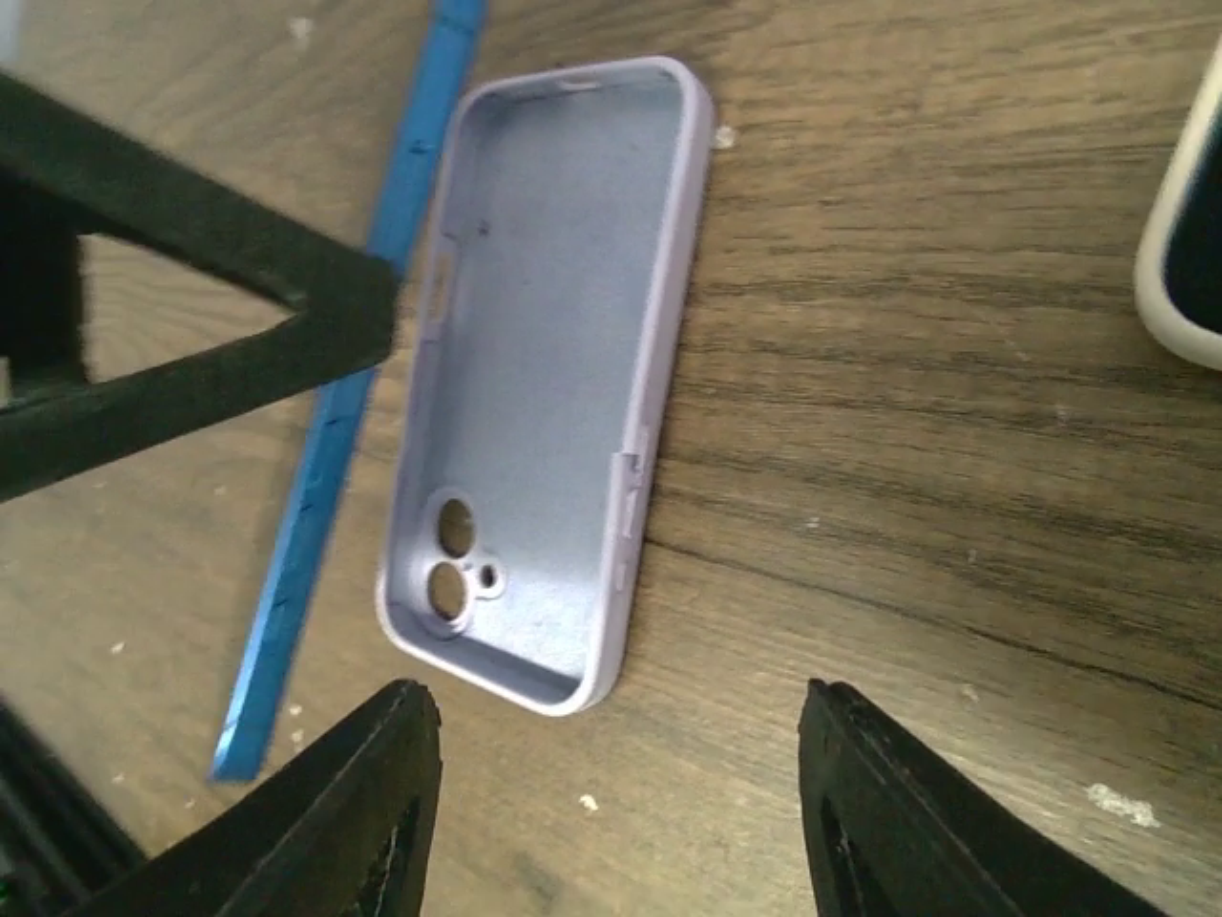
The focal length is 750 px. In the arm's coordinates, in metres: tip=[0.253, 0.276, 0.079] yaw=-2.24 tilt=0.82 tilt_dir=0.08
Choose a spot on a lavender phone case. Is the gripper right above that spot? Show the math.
Lavender phone case: pixel (545, 363)
Where the gripper would land: (813, 668)
Error right in the image ≈ -0.068 m
Error up in the image ≈ 0.071 m
Image right, in the arm's axes = (cos(yaw), sin(yaw)) = (cos(-2.24), sin(-2.24)) = (-0.620, -0.784)
Image up, in the arm's axes = (-sin(yaw), cos(yaw)) = (0.784, -0.620)
Move = error right × image right + error up × image up = -0.068 × (-0.620, -0.784) + 0.071 × (0.784, -0.620) = (0.098, 0.009) m
New position = tip + move = (0.253, 0.276) + (0.098, 0.009) = (0.351, 0.285) m
Length of the move = √(0.098² + 0.009²) = 0.098 m
Lined up (within 0.02 m)? 0.098 ≥ 0.02, so no
